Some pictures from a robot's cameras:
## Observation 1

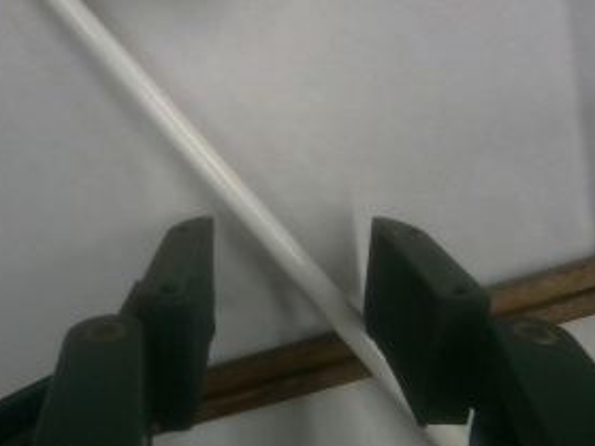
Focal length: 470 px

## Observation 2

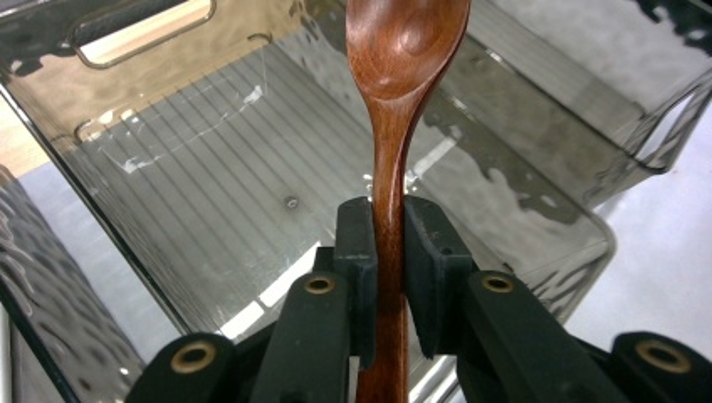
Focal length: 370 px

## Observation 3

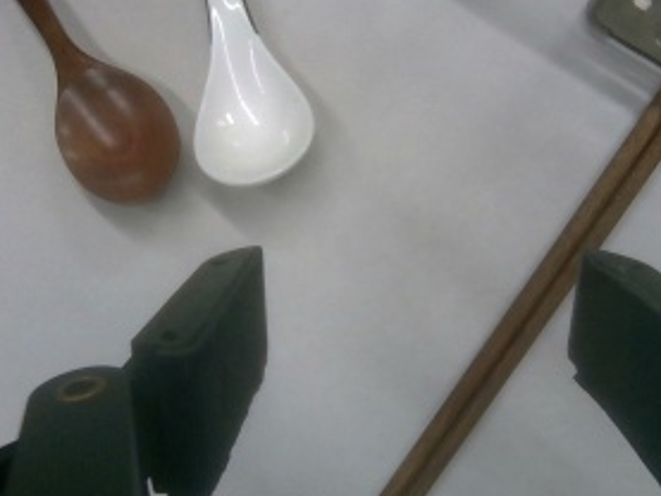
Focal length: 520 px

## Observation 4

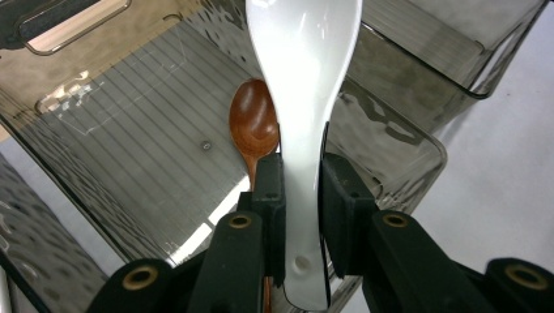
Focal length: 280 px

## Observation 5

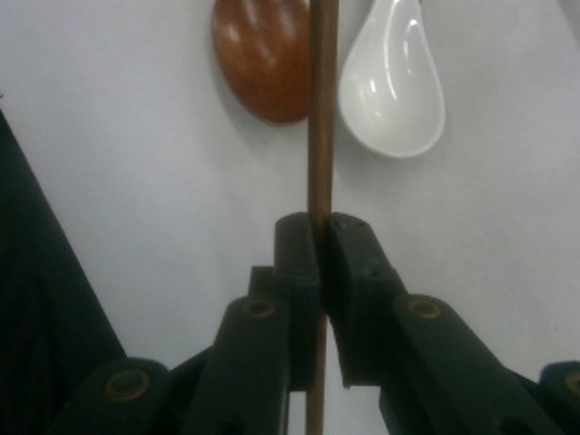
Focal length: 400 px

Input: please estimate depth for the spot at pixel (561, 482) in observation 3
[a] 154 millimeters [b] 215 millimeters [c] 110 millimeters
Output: [a]
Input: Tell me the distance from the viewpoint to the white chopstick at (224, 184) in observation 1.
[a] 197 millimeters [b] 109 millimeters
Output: [b]
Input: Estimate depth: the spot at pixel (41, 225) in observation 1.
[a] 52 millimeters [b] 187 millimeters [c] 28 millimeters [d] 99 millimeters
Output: [d]
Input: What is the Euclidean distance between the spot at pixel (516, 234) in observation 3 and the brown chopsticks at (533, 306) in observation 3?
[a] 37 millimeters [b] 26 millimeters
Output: [b]
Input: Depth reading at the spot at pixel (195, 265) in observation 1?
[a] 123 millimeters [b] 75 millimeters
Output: [b]
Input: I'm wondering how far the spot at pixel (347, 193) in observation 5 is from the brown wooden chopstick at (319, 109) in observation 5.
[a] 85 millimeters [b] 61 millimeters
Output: [a]
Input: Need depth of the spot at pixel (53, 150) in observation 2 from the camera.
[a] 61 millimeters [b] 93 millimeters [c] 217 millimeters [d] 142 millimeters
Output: [d]
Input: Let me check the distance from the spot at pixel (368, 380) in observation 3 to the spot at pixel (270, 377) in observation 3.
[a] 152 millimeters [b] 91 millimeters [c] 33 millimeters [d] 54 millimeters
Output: [c]
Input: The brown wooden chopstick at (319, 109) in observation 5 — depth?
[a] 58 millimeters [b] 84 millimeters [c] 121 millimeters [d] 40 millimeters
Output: [b]
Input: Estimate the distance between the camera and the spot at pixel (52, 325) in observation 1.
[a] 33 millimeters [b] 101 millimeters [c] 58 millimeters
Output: [b]
